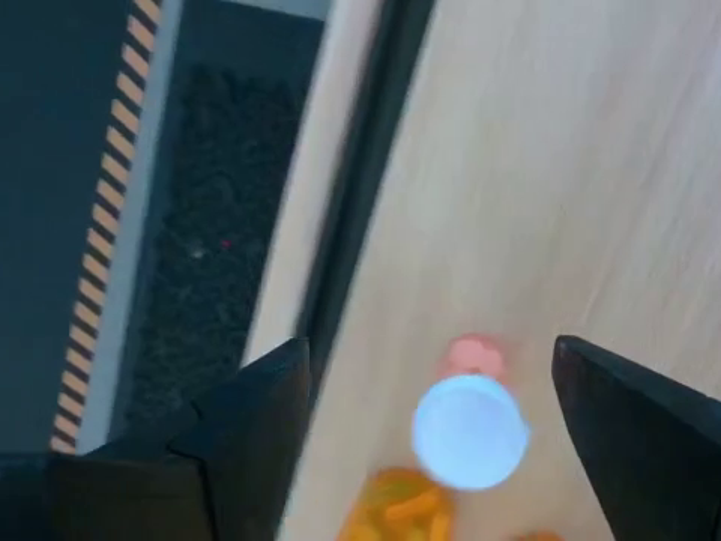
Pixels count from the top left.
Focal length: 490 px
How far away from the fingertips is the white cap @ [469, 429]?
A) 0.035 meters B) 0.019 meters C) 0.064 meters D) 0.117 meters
B)
